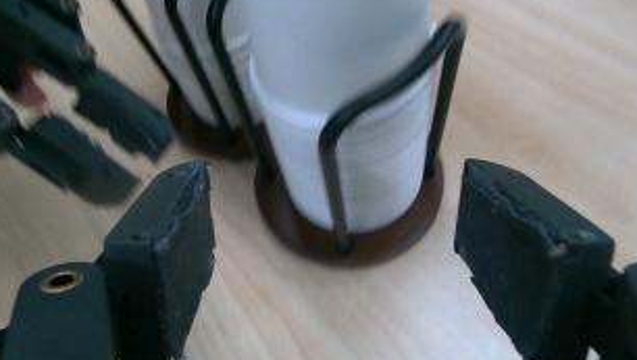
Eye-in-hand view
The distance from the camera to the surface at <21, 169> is 31.0cm.
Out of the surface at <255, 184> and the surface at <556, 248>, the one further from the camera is the surface at <255, 184>.
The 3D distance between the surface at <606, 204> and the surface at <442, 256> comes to 9.3cm.
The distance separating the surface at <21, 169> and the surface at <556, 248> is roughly 34.5cm.
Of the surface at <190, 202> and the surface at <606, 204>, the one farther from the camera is the surface at <606, 204>.
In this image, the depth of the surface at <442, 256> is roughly 24.2cm.
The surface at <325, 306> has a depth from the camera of 23.6cm.
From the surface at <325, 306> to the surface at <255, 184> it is 8.2cm.
